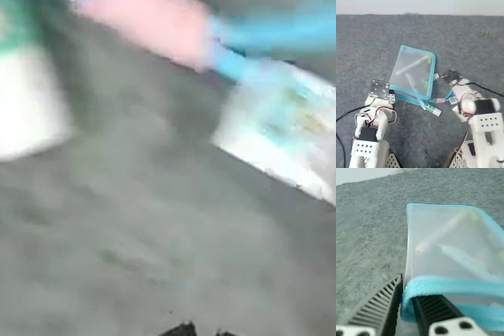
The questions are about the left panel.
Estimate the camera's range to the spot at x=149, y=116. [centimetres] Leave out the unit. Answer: 18.3
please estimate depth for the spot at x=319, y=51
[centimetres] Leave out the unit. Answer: 18.2
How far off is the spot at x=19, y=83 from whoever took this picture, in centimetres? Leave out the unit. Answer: 16.6
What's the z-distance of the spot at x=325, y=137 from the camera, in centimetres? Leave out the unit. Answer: 18.3
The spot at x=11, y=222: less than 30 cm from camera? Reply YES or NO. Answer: YES
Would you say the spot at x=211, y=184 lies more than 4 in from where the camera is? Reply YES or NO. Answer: YES
